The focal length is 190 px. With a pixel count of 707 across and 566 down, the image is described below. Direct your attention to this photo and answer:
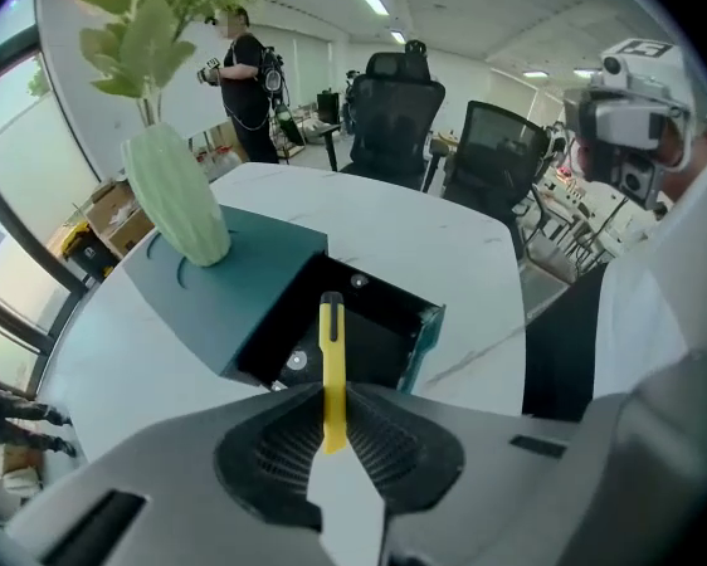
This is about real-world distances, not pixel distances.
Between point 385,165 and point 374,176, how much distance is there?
0.448ft

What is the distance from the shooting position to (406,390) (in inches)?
5.57

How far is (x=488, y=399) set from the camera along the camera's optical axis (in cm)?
15.9

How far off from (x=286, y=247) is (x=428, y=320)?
155 mm

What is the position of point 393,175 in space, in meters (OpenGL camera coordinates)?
(0.254, 0.670, -1.102)

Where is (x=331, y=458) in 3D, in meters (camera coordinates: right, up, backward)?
(-0.016, -0.151, -0.126)

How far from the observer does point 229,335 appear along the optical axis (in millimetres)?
116

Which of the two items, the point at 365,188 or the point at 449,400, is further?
the point at 365,188

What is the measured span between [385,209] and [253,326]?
296mm

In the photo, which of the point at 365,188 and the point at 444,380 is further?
the point at 365,188

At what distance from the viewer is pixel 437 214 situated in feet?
1.102

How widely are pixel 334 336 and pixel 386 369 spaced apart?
0.090 meters

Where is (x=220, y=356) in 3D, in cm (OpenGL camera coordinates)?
(-9.0, -5.0, -10.6)

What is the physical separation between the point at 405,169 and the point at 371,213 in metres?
1.000

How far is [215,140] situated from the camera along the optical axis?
1.553m

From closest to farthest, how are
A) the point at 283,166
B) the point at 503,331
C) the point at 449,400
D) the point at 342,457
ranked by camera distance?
the point at 342,457 < the point at 449,400 < the point at 503,331 < the point at 283,166

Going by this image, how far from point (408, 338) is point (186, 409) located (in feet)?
0.815

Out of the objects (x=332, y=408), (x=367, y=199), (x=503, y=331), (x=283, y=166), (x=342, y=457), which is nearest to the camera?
(x=332, y=408)

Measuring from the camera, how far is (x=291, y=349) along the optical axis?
0.593 feet

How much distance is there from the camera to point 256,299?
0.135m

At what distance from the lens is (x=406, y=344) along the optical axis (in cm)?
19.0

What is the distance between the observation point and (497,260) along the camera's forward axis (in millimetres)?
277

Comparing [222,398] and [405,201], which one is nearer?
[222,398]
